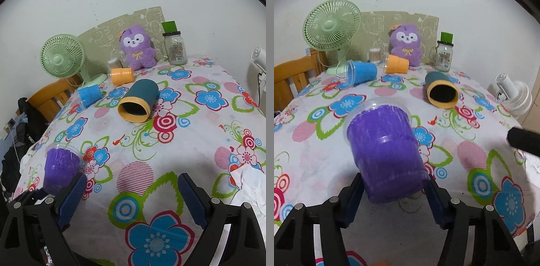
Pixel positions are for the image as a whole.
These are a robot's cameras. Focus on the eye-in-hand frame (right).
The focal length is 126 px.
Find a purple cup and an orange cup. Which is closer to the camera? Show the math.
Purple cup: pixel (386, 153), depth ≈ 9.1 cm
Orange cup: pixel (397, 64), depth ≈ 34.8 cm
Compare the depths: 9.1 < 34.8
Closer to the camera: purple cup
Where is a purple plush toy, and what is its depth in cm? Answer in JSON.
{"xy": [406, 44], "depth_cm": 40.4}
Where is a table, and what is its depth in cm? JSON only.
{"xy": [330, 155], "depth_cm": 15.9}
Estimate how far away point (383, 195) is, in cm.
8.9
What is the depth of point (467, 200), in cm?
11.9
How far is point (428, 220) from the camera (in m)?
0.107
